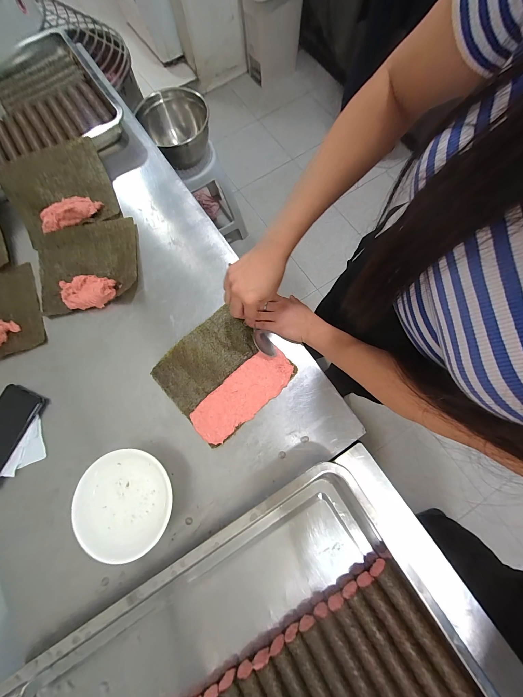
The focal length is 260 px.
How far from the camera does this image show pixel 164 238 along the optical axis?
1.761 ft

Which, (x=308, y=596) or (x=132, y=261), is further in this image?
(x=132, y=261)

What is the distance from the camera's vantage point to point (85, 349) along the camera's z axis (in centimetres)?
47.5

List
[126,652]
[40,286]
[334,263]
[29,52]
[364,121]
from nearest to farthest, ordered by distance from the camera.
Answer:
[364,121]
[126,652]
[40,286]
[29,52]
[334,263]

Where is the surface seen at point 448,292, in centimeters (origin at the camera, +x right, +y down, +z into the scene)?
(12.7, -3.8, 17.4)

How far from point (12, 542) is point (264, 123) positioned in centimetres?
218.0

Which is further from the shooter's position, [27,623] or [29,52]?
[29,52]

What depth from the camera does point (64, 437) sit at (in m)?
0.442

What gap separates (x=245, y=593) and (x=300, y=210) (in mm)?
537

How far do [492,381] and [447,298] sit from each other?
0.059 metres

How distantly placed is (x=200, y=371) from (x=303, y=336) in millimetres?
191

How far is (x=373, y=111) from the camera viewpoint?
0.270m

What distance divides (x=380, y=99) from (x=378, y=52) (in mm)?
1547

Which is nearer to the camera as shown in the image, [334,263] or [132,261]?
[132,261]

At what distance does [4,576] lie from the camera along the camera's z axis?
0.392 metres

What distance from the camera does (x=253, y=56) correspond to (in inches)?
62.62

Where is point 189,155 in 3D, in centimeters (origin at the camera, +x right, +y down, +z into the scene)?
(-27.0, -72.0, 95.4)

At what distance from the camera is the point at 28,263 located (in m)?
0.519

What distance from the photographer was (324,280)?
1.365 meters

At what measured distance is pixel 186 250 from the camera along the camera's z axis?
1.732 ft

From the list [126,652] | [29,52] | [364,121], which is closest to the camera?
[364,121]

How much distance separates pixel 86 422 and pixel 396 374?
0.499m

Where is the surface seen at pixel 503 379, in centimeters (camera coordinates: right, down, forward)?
(14.5, 1.9, 15.3)
